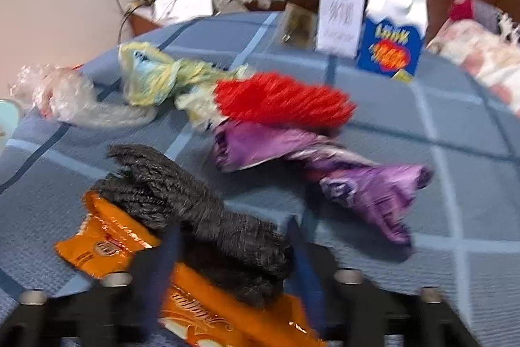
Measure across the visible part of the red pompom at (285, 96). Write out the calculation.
Real span ≈ 2.9 cm
Opposite edges: (283, 124), (287, 76)
Span in pixels = √((287 - 283)² + (124 - 76)²) = 48 px
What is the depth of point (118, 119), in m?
0.229
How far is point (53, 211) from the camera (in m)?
0.161
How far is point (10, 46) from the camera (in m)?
0.967
